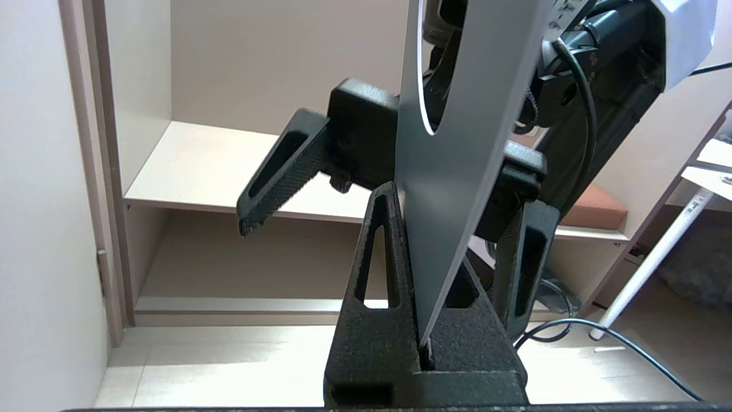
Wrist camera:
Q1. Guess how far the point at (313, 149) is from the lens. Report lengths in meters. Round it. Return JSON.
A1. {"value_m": 0.20}

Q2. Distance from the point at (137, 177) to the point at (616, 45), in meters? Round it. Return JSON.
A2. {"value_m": 0.96}

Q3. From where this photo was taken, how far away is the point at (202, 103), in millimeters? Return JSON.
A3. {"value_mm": 1179}

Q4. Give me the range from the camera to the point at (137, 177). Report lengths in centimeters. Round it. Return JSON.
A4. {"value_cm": 89}

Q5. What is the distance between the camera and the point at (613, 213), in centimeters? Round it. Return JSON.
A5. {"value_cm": 127}

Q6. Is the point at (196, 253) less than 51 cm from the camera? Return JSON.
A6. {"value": false}

